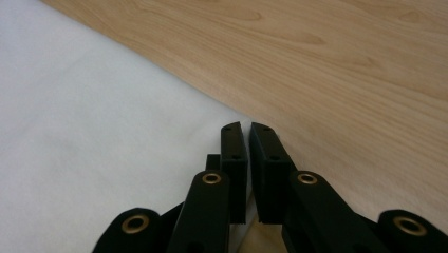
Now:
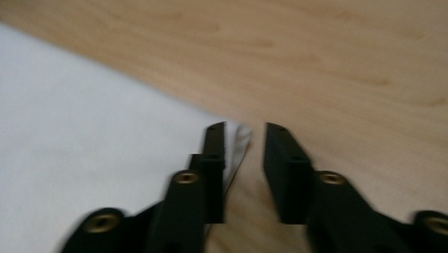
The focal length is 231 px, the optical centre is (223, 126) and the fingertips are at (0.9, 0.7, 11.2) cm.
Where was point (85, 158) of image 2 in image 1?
[95, 153]
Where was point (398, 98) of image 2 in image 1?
out of view
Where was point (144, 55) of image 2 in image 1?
[174, 39]
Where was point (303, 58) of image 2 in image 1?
[358, 60]
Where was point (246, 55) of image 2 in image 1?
[291, 50]
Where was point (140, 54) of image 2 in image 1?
[169, 37]
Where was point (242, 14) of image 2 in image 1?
[289, 4]
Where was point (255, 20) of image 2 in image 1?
[303, 12]
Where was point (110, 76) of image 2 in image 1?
[133, 59]
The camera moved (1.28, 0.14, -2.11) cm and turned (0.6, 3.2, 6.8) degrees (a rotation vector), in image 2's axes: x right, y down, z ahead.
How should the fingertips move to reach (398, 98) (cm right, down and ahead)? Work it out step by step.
Match in image 1: out of view, so can't triangulate
Estimated depth ≈ 14.6 cm
Right of the camera = (x - centre x) · depth / focal length = (398 - 223) · 14.6 / 231 = 11.1 cm
Down from the camera = (y - centre y) · depth / focal length = (98 - 126) · 14.6 / 231 = -1.8 cm
From the fingertips = (right, down, depth) - fingertips = (11.1, -1.8, 14.6) - (0.9, 0.7, 11.2) = (10.2, -2.5, 3.4) cm
Between the fingers? no
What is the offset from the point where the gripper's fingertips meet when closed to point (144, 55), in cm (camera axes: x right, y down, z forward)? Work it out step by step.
Match in image 1: (174, 39)
Lens distortion: small
Corrected for the turn = (174, 39) rotated by (-0.6, -3.2, -6.8) degrees = (151, 48)
Shift in x = 151 - 144 = 7 px, too small to triangulate
Estimated depth ≈ 18.6 cm
Right of the camera = (x - centre x) · depth / focal length = (144 - 223) · 18.6 / 231 = -6.4 cm
Down from the camera = (y - centre y) · depth / focal length = (55 - 126) · 18.6 / 231 = -5.7 cm
From the fingertips = (right, down, depth) - fingertips = (-6.4, -5.7, 18.6) - (0.9, 0.7, 11.2) = (-7.3, -6.4, 7.4) cm
Between the fingers? no
